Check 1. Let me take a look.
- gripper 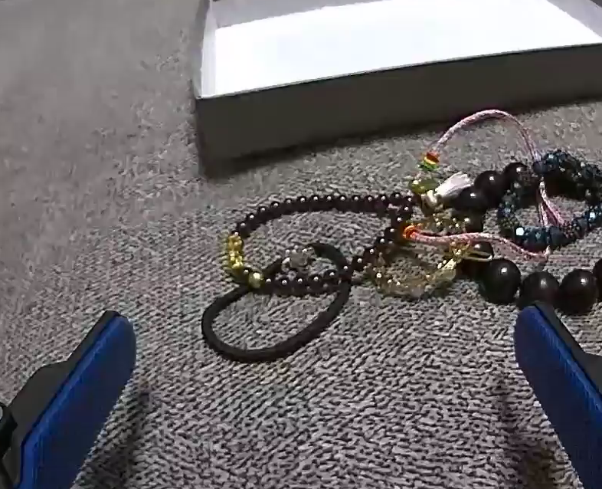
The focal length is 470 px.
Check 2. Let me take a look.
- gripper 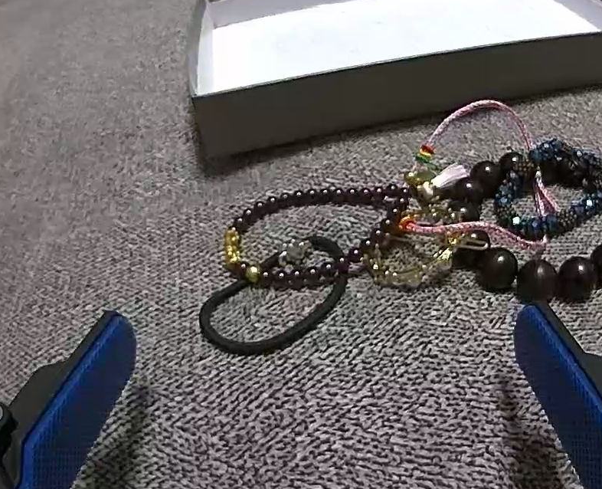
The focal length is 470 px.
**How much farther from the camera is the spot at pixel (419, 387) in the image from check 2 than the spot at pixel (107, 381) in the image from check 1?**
0.028 meters

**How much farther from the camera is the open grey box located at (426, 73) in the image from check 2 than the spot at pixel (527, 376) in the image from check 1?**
0.102 meters

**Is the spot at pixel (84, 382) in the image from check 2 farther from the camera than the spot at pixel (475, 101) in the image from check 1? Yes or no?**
no

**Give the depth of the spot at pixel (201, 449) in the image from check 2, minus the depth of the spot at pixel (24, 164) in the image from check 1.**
-0.124 meters

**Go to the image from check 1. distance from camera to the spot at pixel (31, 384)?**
about 0.080 meters

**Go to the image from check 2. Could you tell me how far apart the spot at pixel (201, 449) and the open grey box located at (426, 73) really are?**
about 0.184 meters

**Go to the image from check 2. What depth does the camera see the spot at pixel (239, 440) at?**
about 0.122 meters

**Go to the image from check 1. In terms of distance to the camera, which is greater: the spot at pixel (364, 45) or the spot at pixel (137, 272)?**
the spot at pixel (364, 45)

